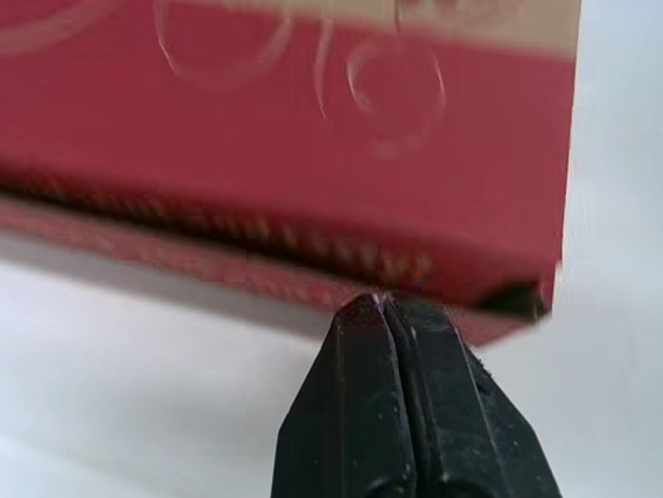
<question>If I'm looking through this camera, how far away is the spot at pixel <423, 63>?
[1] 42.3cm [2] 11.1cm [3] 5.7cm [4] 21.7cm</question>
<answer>2</answer>
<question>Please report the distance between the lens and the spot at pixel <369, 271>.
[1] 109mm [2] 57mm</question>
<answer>1</answer>
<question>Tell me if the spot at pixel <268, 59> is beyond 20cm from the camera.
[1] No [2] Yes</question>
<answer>1</answer>
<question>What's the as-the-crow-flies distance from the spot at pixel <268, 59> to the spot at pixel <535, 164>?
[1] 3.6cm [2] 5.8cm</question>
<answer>2</answer>
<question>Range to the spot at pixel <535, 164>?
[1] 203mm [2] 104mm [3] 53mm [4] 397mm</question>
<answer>2</answer>
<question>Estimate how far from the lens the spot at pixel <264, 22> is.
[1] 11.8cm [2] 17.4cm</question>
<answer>1</answer>
